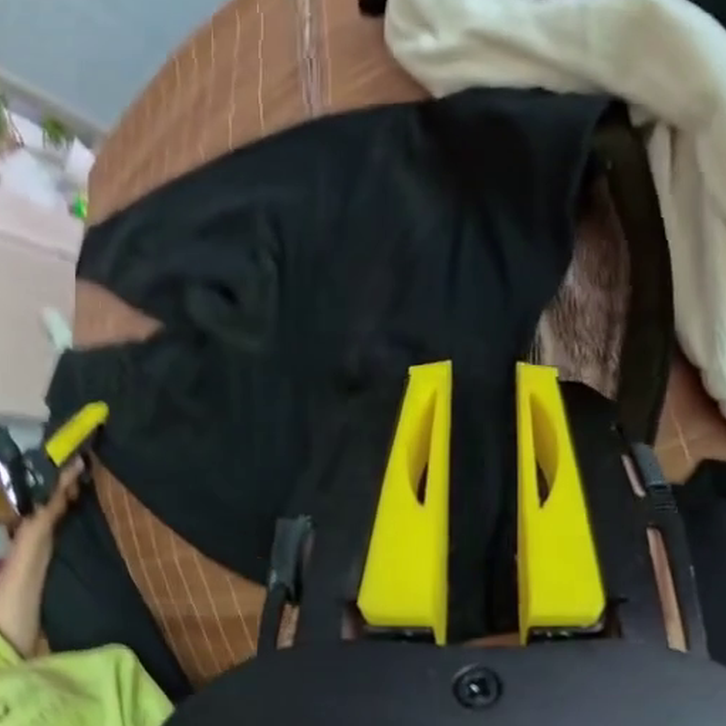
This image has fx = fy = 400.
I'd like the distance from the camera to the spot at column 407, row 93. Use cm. 31.9 cm
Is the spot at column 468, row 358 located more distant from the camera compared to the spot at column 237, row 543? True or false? false
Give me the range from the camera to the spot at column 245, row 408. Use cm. 34.3 cm
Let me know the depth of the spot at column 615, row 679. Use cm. 3.4 cm
